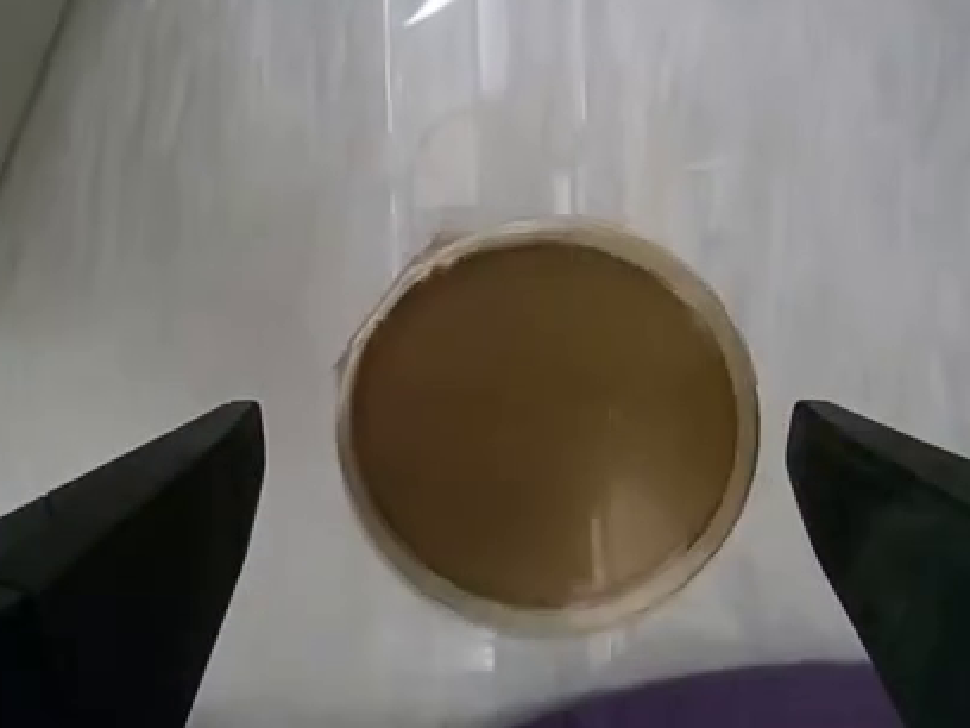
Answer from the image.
My fingers vs the wide tan-topped jar: how far apart, left to right? (in millimetres) No need to be exact. Just the number. Count left as positive.
-1
Work out how far the wide tan-topped jar is from the camera's viewpoint. (in millimetres) No need to be exact. Just the number.
106
